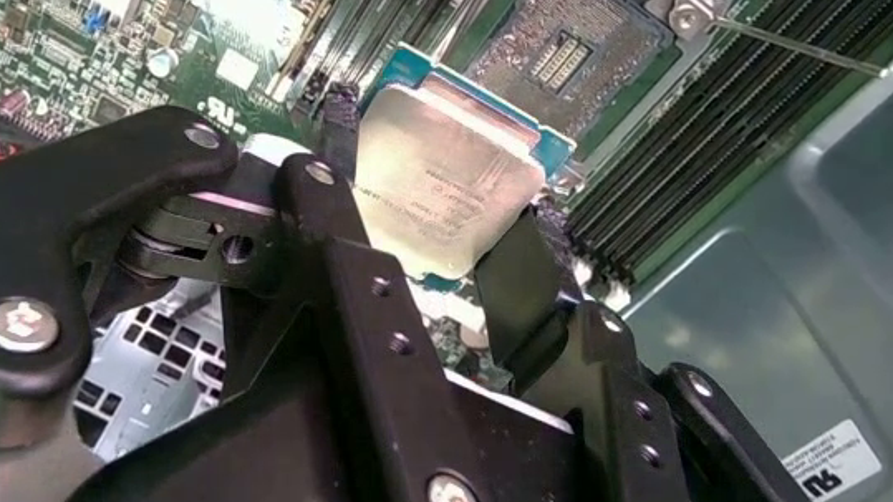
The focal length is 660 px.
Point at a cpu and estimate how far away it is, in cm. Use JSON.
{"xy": [458, 161], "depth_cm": 14.2}
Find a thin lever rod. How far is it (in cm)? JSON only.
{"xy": [797, 43], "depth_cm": 21.6}
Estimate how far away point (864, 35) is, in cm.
21.2
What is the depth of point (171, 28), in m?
0.237
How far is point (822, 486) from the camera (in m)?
0.169
